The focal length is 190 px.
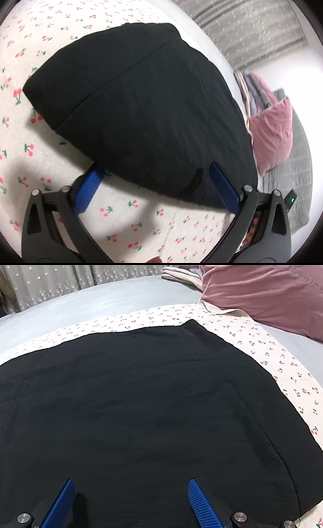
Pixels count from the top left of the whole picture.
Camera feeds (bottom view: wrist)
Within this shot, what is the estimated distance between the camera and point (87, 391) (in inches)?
8.14

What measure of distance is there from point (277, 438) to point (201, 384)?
103mm

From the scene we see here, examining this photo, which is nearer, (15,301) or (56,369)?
(56,369)

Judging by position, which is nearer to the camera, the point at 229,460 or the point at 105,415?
the point at 229,460

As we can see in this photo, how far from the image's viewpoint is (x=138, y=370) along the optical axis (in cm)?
23.2

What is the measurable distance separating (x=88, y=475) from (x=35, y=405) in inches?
4.98

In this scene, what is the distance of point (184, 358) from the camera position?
0.825ft

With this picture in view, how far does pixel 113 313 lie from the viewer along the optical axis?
555 millimetres

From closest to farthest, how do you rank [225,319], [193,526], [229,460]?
[193,526], [229,460], [225,319]

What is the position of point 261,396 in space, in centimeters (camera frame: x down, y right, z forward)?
(-0.4, 11.4, 19.1)

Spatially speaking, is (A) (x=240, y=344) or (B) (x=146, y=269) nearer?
(A) (x=240, y=344)

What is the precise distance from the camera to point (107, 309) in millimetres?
597

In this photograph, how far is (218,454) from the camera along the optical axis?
0.480 ft

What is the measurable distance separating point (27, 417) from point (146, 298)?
2.065ft

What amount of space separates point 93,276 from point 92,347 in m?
2.161

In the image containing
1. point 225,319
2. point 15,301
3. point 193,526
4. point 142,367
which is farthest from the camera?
point 15,301

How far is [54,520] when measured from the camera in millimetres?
63

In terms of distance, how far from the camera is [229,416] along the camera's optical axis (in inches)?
6.97

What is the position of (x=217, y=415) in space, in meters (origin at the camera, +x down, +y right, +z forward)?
(0.017, 0.056, 0.178)

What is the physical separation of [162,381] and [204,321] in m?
0.303

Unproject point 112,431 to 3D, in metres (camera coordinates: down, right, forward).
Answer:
(0.032, -0.046, 0.166)

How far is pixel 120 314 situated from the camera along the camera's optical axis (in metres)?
0.535

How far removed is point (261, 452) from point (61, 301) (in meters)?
1.199
